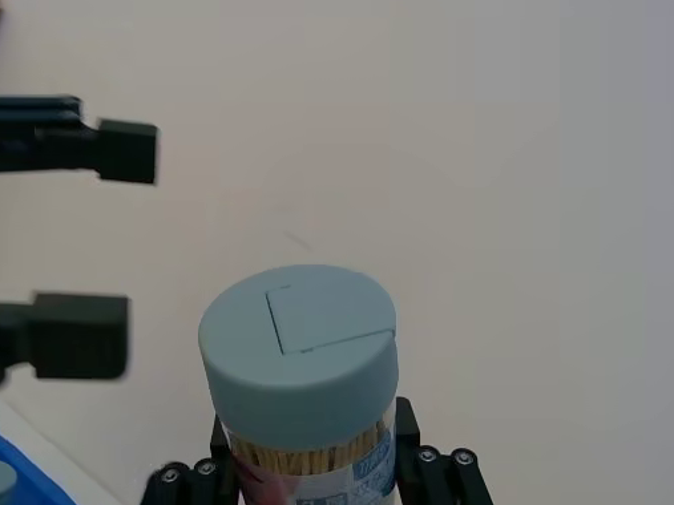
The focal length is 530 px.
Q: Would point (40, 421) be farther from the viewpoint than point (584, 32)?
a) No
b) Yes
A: b
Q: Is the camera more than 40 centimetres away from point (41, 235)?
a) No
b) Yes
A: b
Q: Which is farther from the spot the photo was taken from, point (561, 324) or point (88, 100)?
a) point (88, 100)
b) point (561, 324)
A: a
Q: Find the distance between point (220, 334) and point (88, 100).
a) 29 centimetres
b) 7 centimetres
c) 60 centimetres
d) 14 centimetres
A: c
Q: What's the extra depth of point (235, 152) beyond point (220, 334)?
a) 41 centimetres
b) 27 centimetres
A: a
